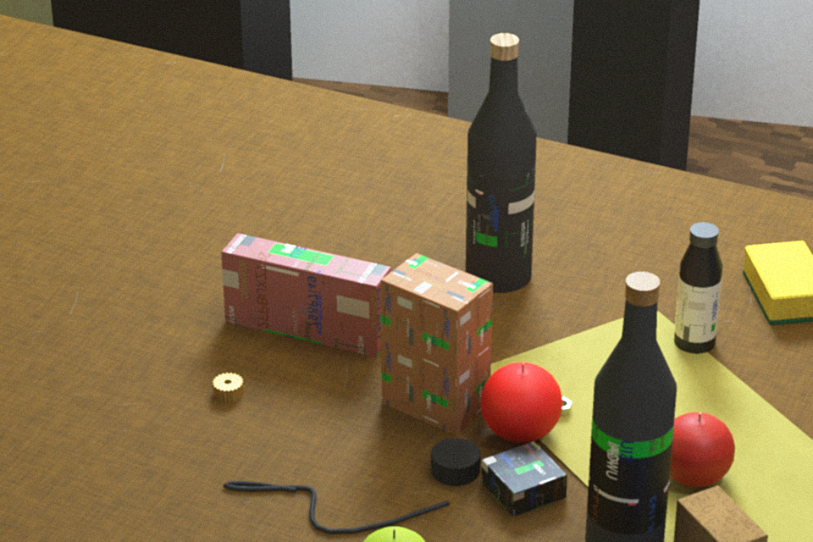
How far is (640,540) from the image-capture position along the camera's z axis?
80.49 inches

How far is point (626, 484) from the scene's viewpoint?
200.6cm

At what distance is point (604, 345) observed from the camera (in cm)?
236.2

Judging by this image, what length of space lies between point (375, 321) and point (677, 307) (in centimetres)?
32.6

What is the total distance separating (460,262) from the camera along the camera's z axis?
2505 millimetres

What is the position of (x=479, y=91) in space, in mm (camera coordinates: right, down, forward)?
(145, -354, 4289)

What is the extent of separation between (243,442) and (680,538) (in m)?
0.462

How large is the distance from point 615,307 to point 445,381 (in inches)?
11.97

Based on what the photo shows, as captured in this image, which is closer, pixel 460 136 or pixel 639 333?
pixel 639 333

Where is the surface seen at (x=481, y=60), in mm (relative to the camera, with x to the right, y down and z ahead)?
(147, -412, 4250)

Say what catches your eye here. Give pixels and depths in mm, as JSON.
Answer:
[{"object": "box", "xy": [435, 342], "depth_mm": 2187}, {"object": "gear", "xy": [228, 388], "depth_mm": 2276}]

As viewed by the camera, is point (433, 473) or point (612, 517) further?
point (433, 473)

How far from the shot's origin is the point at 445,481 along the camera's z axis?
2.167 metres

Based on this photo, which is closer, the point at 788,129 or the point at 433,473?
the point at 433,473

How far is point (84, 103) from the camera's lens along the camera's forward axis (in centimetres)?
282.0

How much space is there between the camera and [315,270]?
7.619ft

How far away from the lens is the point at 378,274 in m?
2.315

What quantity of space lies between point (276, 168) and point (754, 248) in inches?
23.88
